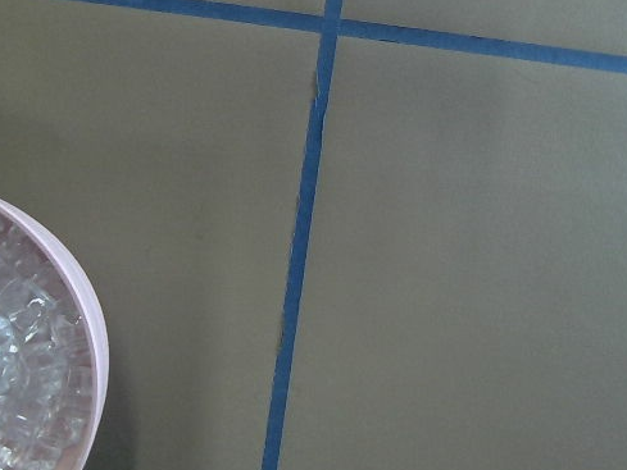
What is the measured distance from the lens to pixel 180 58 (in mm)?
361

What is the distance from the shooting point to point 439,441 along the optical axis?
0.378 meters

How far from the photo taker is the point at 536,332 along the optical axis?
0.375m

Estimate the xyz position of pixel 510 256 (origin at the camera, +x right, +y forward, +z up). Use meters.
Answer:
(0.122, 0.372, -0.014)

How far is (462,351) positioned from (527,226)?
8.8cm

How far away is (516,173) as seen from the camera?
0.369 meters

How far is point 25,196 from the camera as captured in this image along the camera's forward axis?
0.363m

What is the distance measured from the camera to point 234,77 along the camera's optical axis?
1.188 ft

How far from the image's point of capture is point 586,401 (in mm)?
379

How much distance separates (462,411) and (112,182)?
26.2cm

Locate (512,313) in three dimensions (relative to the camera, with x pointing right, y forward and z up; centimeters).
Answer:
(12.4, 37.4, -4.9)

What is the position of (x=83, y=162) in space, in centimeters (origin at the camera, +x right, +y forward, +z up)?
(-14.2, 36.3, 4.5)

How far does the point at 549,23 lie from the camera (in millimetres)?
364

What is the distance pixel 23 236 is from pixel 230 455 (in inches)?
7.23

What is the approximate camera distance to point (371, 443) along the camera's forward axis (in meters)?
0.377

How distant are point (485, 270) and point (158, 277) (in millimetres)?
204

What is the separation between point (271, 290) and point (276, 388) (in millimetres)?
63

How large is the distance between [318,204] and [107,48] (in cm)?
16.2
